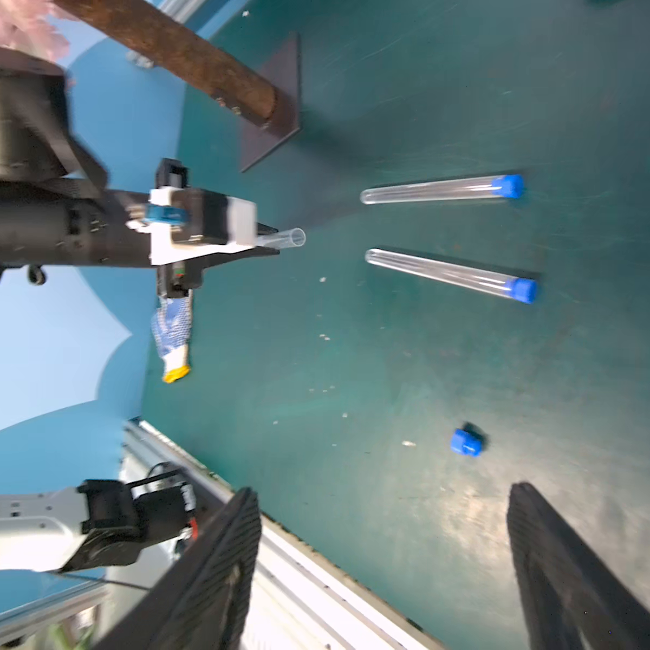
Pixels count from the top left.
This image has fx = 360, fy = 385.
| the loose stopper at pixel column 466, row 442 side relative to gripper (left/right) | Right |
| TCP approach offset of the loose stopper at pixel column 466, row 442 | 14cm |
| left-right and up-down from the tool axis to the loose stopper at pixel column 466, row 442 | Right: 7cm / down: 12cm |
